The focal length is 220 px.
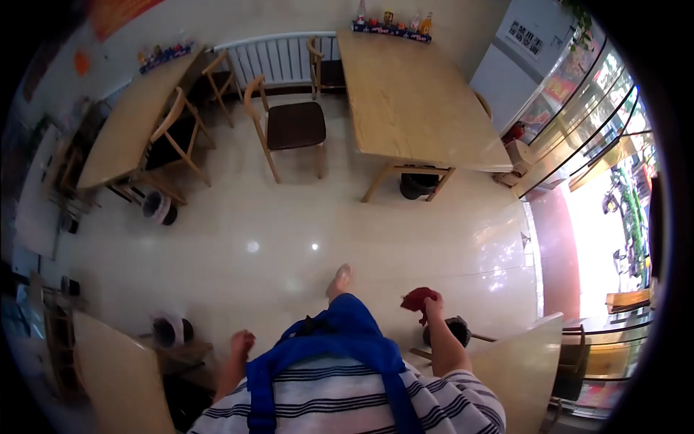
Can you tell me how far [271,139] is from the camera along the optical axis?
1.138 metres

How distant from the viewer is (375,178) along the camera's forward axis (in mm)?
1389

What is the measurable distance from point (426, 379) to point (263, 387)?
20.4 cm

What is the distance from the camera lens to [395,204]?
1468 mm

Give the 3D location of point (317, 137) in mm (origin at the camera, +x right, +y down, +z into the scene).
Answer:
(-49, -480, 1118)

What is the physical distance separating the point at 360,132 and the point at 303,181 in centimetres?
71.5

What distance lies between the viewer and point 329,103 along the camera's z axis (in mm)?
1608

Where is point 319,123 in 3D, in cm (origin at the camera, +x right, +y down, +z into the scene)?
(-4.1, -58.2, 114.8)

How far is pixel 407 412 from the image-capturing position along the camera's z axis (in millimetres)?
154

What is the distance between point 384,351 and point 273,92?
2.059 meters

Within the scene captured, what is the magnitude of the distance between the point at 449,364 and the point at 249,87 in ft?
4.270

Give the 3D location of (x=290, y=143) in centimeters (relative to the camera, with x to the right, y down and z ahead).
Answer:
(-19.8, -45.2, 112.5)

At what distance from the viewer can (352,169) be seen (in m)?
1.474

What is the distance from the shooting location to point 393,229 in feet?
5.029

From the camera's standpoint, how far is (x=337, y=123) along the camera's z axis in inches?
62.06

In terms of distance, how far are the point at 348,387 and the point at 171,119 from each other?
1287 mm

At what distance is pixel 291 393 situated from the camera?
0.203 metres

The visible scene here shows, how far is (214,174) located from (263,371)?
154.8 cm
